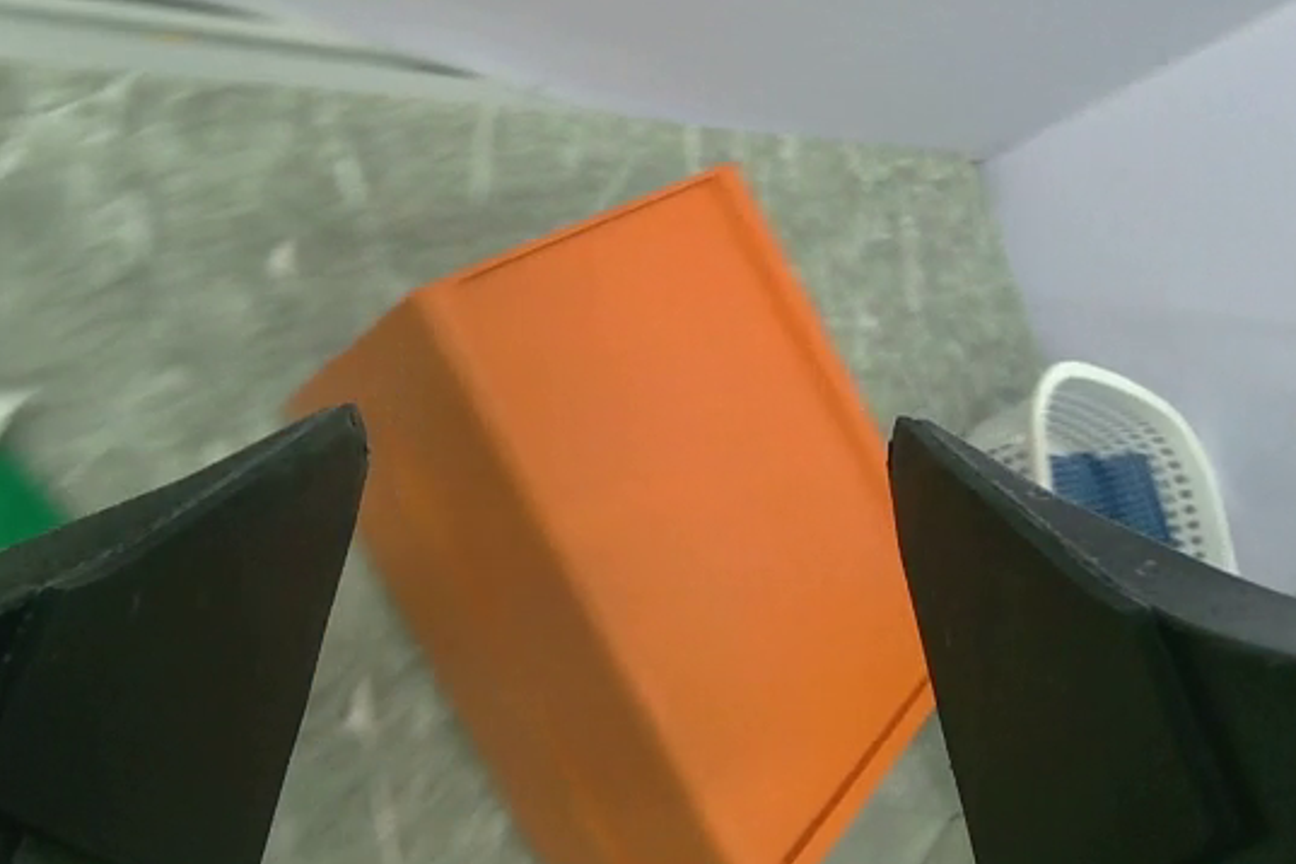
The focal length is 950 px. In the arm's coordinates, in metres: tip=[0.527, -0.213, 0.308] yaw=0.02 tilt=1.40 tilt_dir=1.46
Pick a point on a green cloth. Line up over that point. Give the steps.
Green cloth: at (3, 510)
Where the gripper would land: (198, 643)
Offset right in the picture ~ -0.074 m
Offset up in the picture ~ 0.032 m
Picture right, in the arm's axes = (cos(yaw), sin(yaw)) = (cos(0.02), sin(0.02)) = (1.000, 0.020)
Picture up, in the arm's axes = (-sin(yaw), cos(yaw)) = (-0.020, 1.000)
Move = offset right * picture right + offset up * picture up = -0.074 * (1.000, 0.020) + 0.032 * (-0.020, 1.000) = (-0.075, 0.031) m
Goal = tip + move = (0.527, -0.213) + (-0.075, 0.031) = (0.452, -0.182) m
Distance to move = sqrt((-0.075)**2 + 0.031**2) = 0.081 m
Lined up before the move (within 0.02 m)? 0.081 >= 0.02, so no
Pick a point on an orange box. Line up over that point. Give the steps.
Orange box: at (626, 520)
Where the gripper would land: (198, 643)
Offset right in the picture ~ 0.095 m
Offset up in the picture ~ 0.033 m
Picture right, in the arm's axes = (cos(yaw), sin(yaw)) = (cos(0.02), sin(0.02)) = (1.000, 0.020)
Picture up, in the arm's axes = (-sin(yaw), cos(yaw)) = (-0.020, 1.000)
Move = offset right * picture right + offset up * picture up = 0.095 * (1.000, 0.020) + 0.033 * (-0.020, 1.000) = (0.094, 0.035) m
Goal = tip + move = (0.527, -0.213) + (0.094, 0.035) = (0.621, -0.178) m
Distance to move = sqrt(0.094**2 + 0.035**2) = 0.100 m
Lined up before the move (within 0.02 m)? 0.100 >= 0.02, so no
